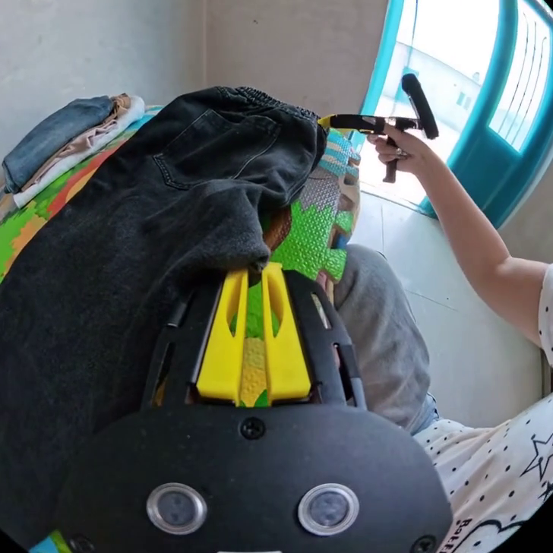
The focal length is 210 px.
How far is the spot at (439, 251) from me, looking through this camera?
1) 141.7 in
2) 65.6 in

2

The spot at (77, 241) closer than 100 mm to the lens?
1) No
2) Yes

1

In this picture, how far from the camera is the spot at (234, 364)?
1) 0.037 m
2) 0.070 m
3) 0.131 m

2

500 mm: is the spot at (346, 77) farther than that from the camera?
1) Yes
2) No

1

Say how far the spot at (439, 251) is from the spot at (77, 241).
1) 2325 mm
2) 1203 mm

1

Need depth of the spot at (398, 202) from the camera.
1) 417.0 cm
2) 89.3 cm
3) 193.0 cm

3

